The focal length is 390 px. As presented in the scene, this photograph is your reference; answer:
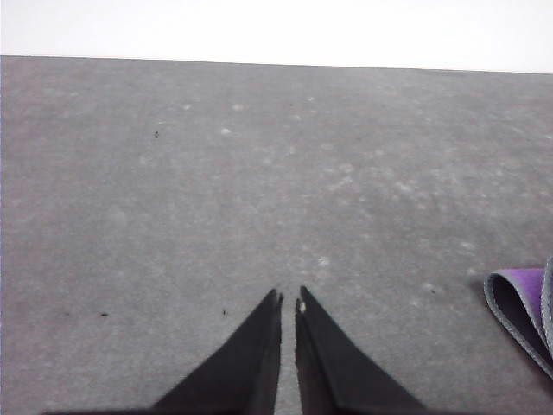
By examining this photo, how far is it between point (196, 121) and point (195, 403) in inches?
17.67

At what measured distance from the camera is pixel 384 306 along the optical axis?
27.0 cm

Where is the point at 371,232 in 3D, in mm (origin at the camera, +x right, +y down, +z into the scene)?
(72, 22, 336)

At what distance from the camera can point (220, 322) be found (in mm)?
248

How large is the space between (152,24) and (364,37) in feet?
1.18

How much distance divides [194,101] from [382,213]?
31.3 centimetres

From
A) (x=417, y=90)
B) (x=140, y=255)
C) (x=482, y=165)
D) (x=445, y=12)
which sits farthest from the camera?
(x=445, y=12)

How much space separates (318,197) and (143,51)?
1.521ft

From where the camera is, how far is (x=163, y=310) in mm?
252

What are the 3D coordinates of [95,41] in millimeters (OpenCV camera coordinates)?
(-310, -266, 638)

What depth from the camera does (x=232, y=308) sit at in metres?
0.26

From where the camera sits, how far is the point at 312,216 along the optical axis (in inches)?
13.67

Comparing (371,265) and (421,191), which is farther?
(421,191)

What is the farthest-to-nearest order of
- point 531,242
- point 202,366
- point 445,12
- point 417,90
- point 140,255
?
1. point 445,12
2. point 417,90
3. point 531,242
4. point 140,255
5. point 202,366

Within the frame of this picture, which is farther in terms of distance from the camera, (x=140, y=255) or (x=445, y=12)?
(x=445, y=12)

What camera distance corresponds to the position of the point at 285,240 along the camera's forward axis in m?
0.32

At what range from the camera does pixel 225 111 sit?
51.5 centimetres

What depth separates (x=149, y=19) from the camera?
0.63m

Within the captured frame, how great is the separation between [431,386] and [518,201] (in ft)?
0.82

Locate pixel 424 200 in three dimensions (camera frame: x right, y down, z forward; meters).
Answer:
(0.134, -0.007, 0.384)

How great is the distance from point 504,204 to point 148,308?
0.34 meters

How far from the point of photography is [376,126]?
0.52 metres

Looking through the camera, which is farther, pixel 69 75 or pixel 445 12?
pixel 445 12
